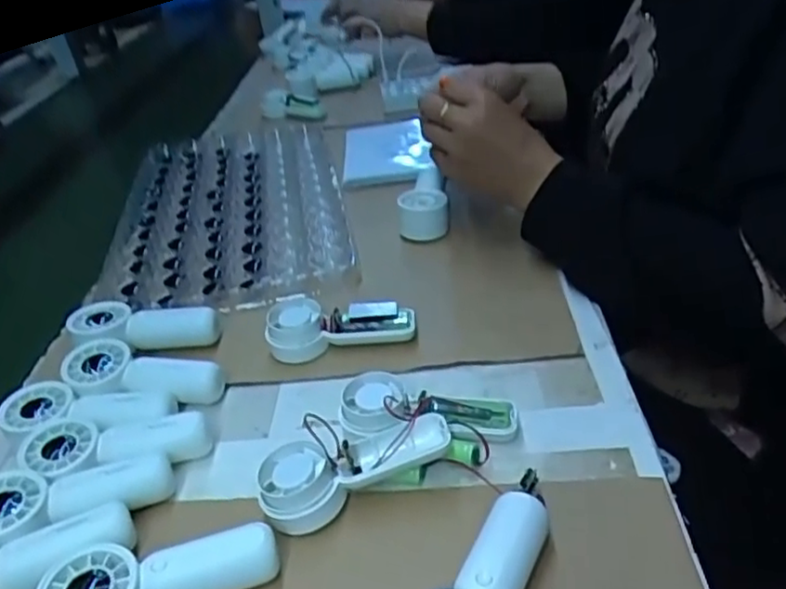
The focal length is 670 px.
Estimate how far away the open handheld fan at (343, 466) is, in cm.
39.1
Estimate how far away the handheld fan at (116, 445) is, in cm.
42.4
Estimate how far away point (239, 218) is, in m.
0.718
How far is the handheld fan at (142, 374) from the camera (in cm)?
47.6
